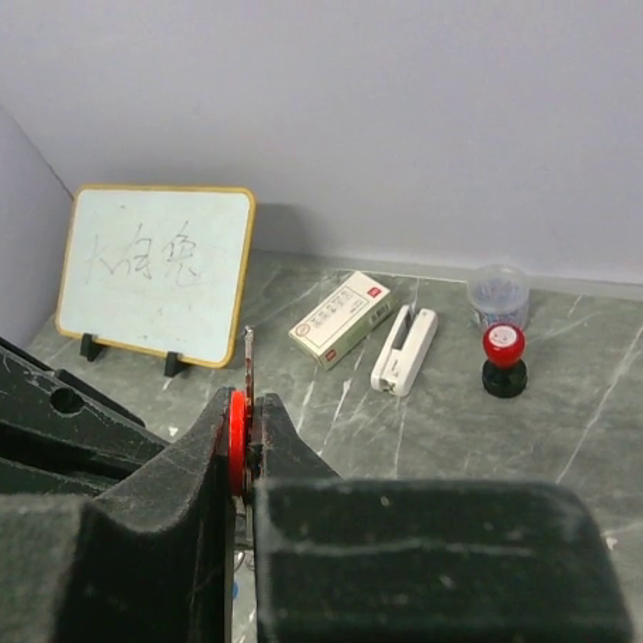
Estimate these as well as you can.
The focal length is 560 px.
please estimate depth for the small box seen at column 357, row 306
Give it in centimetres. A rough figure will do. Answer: 62 centimetres
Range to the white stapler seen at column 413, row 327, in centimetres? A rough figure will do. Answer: 59 centimetres
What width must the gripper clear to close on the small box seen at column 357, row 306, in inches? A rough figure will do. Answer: 2 inches
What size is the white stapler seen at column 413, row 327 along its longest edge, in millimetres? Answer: 99 millimetres
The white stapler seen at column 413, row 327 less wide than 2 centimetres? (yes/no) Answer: no
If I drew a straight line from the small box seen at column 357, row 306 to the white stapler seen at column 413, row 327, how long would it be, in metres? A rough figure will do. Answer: 0.07 metres
